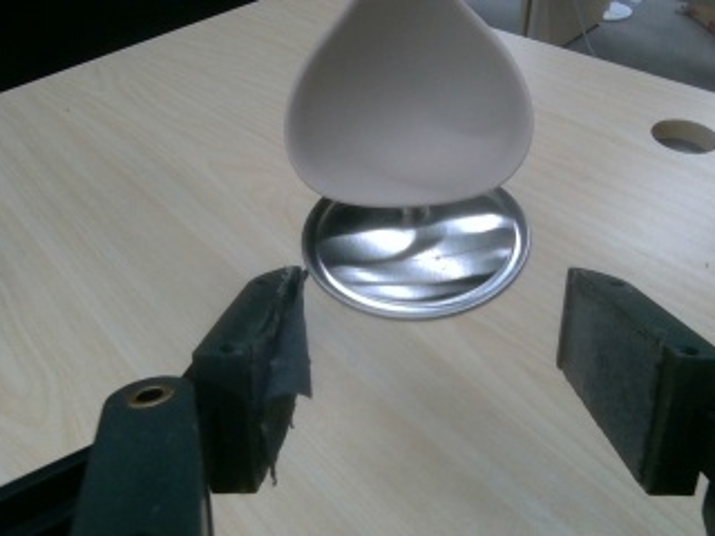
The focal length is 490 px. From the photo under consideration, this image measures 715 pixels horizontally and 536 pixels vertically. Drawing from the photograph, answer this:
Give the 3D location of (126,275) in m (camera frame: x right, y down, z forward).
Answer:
(-0.148, 0.005, 0.322)

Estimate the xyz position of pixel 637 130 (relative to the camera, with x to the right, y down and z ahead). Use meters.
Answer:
(0.228, -0.112, 0.379)

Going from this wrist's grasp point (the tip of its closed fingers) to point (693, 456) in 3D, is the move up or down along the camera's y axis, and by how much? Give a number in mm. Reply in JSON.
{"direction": "down", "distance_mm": 21}

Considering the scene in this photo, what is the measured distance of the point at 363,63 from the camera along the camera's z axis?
180mm

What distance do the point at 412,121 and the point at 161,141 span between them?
31.7 cm

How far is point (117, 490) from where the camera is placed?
5.1 cm

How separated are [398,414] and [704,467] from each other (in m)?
0.176

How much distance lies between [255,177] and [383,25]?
0.746 feet

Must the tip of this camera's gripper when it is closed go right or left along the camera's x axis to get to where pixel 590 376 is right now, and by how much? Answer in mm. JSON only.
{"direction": "right", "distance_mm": 28}

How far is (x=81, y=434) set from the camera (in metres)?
0.247

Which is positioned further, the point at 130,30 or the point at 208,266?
the point at 130,30

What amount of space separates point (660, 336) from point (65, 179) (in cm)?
44.6

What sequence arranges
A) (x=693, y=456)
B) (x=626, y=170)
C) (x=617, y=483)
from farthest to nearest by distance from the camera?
(x=626, y=170) → (x=617, y=483) → (x=693, y=456)

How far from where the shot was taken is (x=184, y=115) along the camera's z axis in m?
0.462

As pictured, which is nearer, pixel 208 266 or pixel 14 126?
pixel 208 266

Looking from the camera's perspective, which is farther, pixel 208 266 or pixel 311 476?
pixel 208 266

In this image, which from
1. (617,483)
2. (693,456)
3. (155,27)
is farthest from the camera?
(155,27)

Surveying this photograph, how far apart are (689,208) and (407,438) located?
0.812 feet

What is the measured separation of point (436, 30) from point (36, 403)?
267 mm

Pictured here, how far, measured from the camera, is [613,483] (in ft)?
0.665

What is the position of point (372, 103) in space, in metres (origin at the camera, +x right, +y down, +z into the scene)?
(0.006, -0.062, 0.184)

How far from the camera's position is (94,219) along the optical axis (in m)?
0.366

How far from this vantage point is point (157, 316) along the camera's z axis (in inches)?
11.64

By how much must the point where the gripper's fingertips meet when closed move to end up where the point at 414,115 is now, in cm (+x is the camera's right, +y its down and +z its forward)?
(0.6, -6.5, 7.3)

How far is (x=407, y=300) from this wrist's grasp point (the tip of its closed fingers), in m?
0.166

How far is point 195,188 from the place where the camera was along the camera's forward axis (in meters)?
0.380

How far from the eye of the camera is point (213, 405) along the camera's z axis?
0.070 meters
